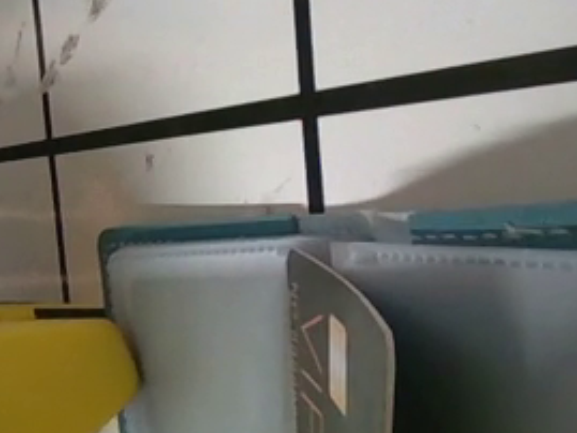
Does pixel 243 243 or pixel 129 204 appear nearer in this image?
pixel 243 243

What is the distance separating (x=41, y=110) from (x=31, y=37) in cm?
1.8

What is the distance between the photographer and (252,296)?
134 millimetres

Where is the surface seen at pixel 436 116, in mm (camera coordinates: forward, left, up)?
(112, -20, 13)

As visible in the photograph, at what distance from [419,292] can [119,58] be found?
100 millimetres

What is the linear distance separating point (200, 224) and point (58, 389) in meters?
0.039

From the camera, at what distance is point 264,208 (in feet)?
0.474

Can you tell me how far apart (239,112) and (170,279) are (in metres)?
0.032

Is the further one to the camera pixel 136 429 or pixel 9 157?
pixel 9 157

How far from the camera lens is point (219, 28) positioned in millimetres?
150

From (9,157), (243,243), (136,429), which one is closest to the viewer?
(243,243)

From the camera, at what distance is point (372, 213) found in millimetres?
123

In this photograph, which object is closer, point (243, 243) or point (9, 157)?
point (243, 243)

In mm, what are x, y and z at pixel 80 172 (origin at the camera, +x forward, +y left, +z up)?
(200, 47, 10)

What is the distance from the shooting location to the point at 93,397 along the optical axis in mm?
154

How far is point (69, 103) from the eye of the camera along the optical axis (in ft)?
0.660

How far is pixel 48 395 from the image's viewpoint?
147mm

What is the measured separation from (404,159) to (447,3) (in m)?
0.022

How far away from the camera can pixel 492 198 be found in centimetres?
10.5

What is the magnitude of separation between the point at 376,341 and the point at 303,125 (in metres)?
0.048

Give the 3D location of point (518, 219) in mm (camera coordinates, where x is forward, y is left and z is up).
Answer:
(100, -28, 0)

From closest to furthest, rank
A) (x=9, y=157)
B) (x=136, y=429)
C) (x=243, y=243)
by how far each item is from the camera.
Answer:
(x=243, y=243) < (x=136, y=429) < (x=9, y=157)

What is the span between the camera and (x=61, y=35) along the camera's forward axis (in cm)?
20.1
